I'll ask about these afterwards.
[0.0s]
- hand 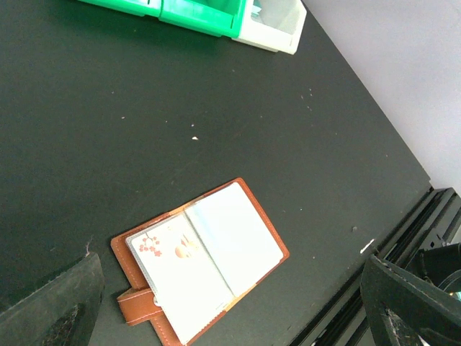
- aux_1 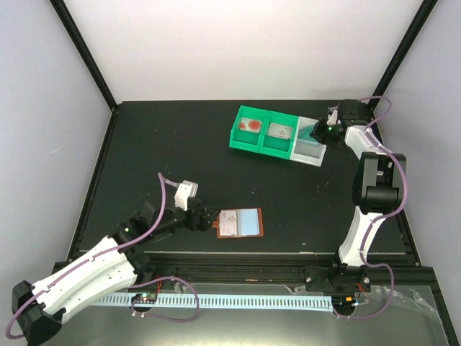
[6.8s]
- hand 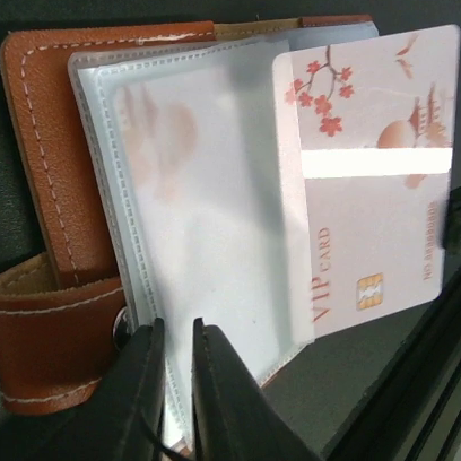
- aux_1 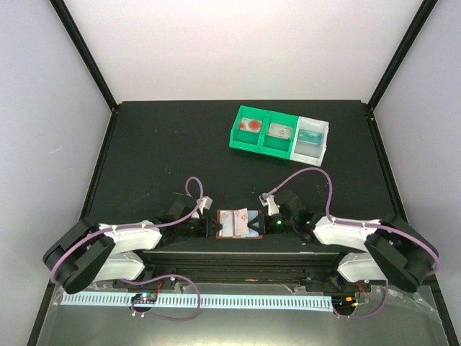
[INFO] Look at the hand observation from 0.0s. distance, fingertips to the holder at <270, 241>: 209 mm
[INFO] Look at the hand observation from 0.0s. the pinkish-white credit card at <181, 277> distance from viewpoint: 235 mm
